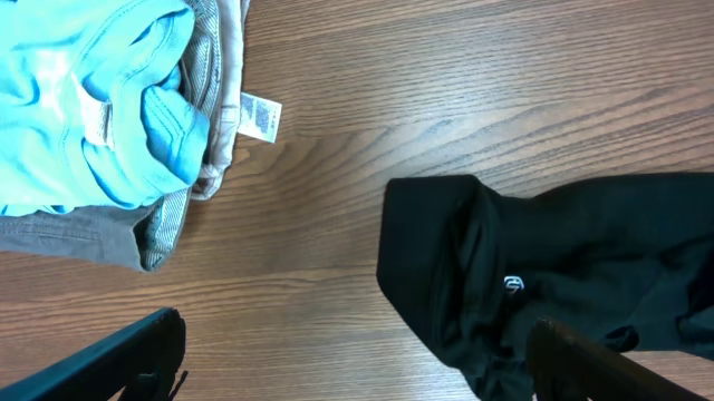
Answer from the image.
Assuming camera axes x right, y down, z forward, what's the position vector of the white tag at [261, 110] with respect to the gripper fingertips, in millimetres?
[-87, -116, 233]

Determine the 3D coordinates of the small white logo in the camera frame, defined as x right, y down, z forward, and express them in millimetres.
[117, 62, 270]

